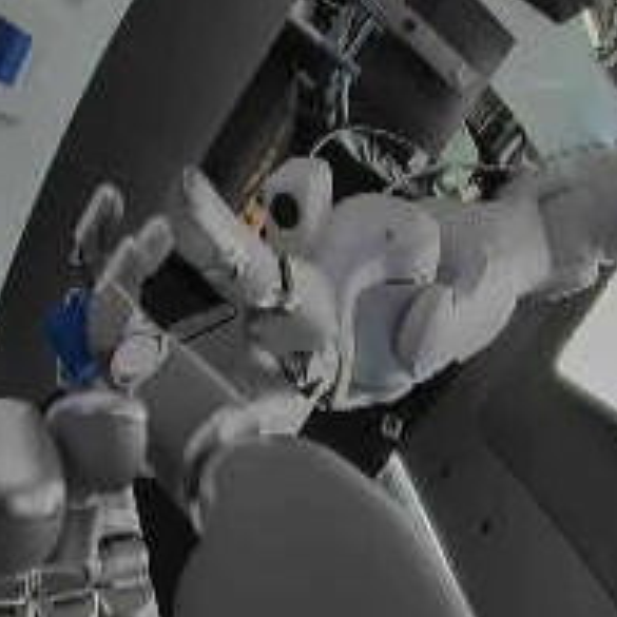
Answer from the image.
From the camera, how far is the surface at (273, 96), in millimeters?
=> roughly 1394 mm
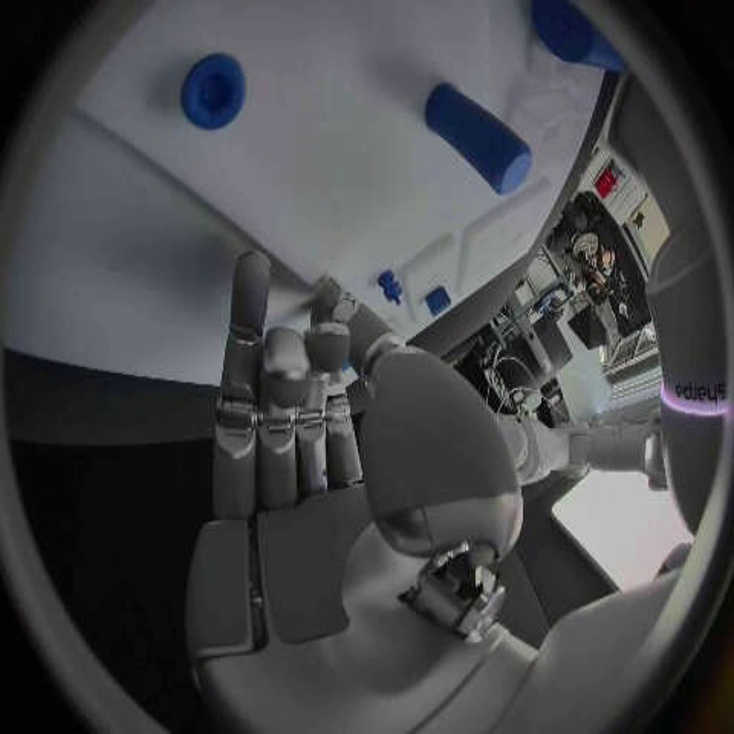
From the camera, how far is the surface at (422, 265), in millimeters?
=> roughly 155 mm
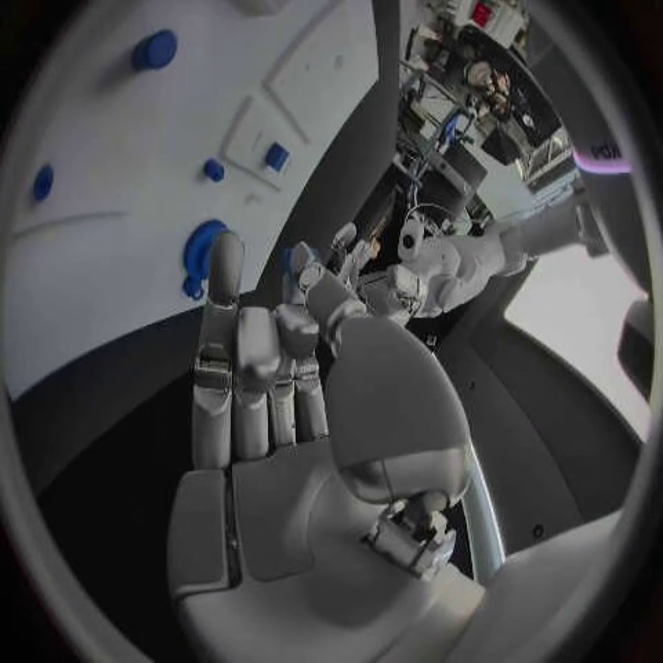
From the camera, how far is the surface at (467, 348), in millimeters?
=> roughly 2085 mm
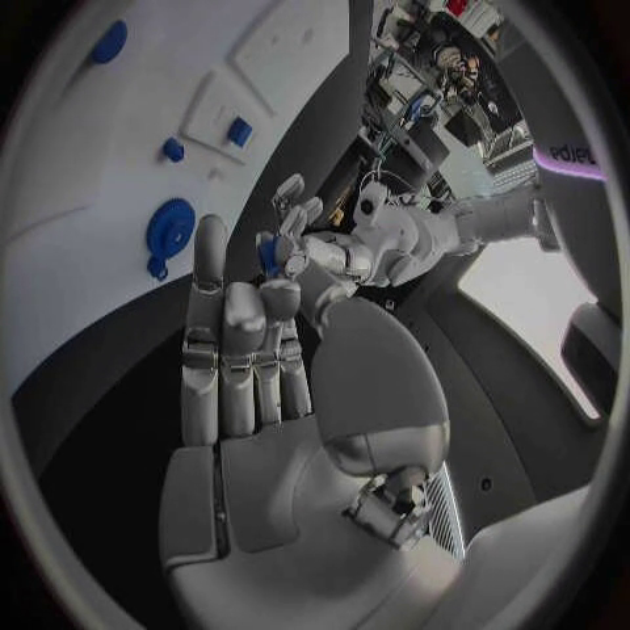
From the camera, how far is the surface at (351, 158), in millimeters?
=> roughly 1118 mm
